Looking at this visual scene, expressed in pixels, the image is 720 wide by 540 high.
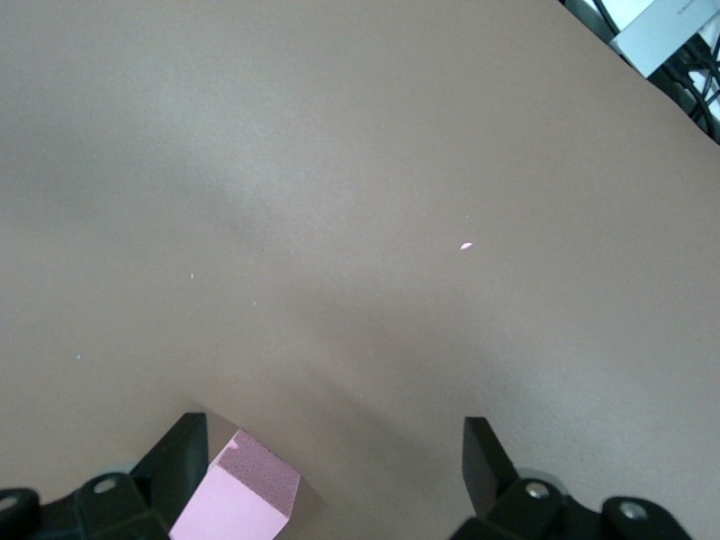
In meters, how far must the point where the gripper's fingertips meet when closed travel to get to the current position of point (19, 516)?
0.096

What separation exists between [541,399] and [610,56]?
26.6 centimetres

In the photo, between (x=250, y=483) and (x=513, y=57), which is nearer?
(x=250, y=483)

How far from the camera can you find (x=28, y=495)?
10.0cm

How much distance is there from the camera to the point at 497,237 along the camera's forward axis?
0.330 metres

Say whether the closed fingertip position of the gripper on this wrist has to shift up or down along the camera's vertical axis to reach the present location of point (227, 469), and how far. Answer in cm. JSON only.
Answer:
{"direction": "down", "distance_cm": 6.4}

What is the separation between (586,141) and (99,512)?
14.17 inches

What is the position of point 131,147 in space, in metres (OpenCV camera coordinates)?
(-0.173, -0.094, 0.322)

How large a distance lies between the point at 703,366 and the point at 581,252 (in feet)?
0.438

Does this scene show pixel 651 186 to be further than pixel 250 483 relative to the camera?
Yes

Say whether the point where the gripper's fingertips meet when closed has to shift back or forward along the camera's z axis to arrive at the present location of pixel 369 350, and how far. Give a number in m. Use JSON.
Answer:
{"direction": "forward", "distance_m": 0.169}

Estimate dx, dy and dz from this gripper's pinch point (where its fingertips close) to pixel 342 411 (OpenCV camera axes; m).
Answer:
(-0.006, 0.043, 0.171)

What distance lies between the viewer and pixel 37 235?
0.323 m

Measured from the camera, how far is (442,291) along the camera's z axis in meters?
0.332

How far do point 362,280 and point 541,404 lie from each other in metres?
0.169

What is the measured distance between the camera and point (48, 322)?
327 mm

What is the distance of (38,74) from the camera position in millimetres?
318

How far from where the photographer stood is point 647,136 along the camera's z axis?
1.079 ft

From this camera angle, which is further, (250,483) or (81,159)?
(81,159)

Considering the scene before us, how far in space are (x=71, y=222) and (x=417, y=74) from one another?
0.923 feet

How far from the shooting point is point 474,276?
13.06 inches

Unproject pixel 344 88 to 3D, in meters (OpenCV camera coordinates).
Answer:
(-0.014, -0.138, 0.323)

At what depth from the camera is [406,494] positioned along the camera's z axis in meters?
0.339

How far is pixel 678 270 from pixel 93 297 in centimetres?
44.8

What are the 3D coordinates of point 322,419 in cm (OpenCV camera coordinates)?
(-3.2, 11.1, 33.5)
